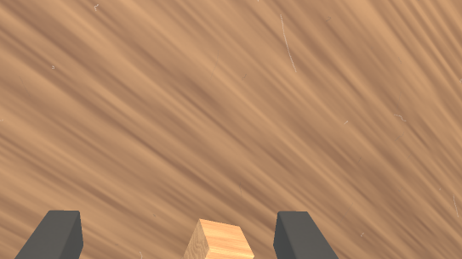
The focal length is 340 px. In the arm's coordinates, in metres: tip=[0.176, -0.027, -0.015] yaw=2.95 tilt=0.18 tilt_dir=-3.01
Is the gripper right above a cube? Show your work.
Cube: at (217, 257)
Where the gripper would land: (155, 135)
Gap right in the image ≈ 0.027 m
Gap up in the image ≈ -0.055 m
Image right, in the arm's axes = (cos(yaw), sin(yaw)) = (cos(2.95), sin(2.95)) = (-0.982, 0.190)
Image up, in the arm's axes = (-sin(yaw), cos(yaw)) = (-0.190, -0.982)
Move = gap right × image right + gap up × image up = 0.027 × (-0.982, 0.190) + (-0.055) × (-0.190, -0.982) = (-0.016, 0.059) m
New position = tip + move = (0.176, -0.027) + (-0.016, 0.059) = (0.160, 0.032) m
Distance to move = √((-0.016)² + 0.059²) = 0.061 m
Lined up (within 0.02 m)? 0.061 ≥ 0.02, so no
